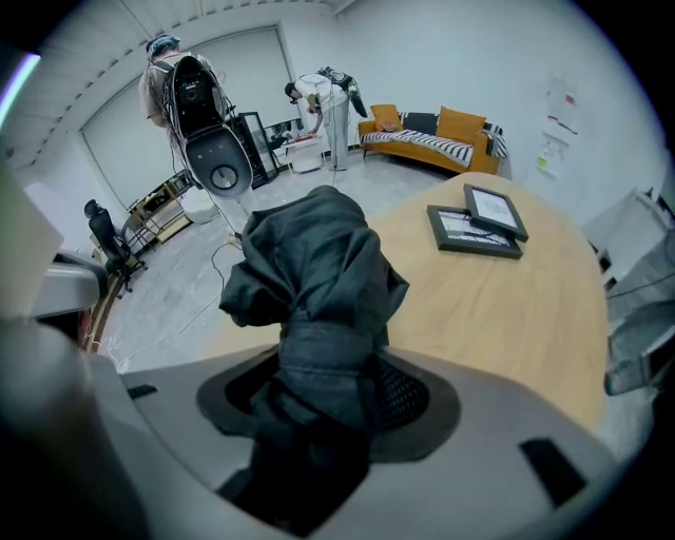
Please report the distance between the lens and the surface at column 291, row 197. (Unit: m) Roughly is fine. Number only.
1.56
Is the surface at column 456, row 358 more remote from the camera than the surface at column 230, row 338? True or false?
False
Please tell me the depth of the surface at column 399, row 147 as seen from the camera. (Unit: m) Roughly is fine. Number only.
1.45
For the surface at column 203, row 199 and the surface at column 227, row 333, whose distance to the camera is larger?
surface at column 203, row 199
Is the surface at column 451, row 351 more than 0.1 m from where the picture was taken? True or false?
True
